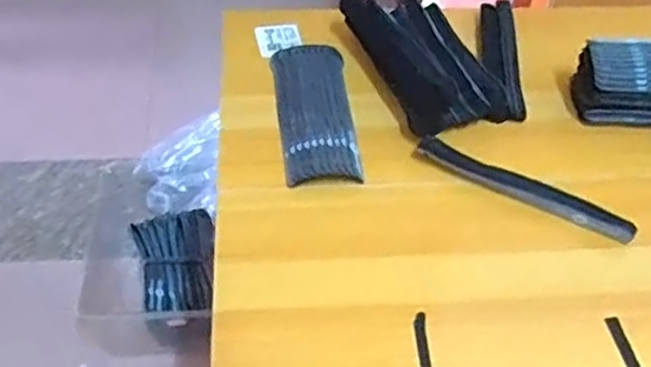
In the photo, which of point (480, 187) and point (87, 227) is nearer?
point (480, 187)

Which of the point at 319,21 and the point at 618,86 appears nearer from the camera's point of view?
the point at 618,86

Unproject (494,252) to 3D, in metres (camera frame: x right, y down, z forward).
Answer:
(0.150, 0.061, 0.618)

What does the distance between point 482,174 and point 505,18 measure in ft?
0.85

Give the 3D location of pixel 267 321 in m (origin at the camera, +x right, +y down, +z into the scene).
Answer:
(-0.045, 0.106, 0.533)

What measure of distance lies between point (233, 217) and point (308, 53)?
0.24 m

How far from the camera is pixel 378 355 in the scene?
0.52 metres

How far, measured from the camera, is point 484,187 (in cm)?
62.9

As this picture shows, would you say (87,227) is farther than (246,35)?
Yes

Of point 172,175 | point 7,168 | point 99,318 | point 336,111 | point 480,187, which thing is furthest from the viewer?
point 7,168

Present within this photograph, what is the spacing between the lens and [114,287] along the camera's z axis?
3.663ft

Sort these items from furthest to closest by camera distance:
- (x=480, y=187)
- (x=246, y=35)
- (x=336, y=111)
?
1. (x=246, y=35)
2. (x=336, y=111)
3. (x=480, y=187)

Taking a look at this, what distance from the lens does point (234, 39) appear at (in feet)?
2.59

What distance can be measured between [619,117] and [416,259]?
26.0 centimetres

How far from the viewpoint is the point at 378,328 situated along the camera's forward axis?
53.5 centimetres

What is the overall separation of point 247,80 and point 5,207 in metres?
0.72

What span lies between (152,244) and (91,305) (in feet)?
0.42

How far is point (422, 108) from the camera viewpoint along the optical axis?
672 millimetres

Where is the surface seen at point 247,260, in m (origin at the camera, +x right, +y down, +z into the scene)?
(-0.065, 0.064, 0.578)

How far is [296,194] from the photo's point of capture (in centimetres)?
62.6

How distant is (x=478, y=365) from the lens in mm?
515

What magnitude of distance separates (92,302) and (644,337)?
31.66 inches

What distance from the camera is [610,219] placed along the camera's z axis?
1.972 ft
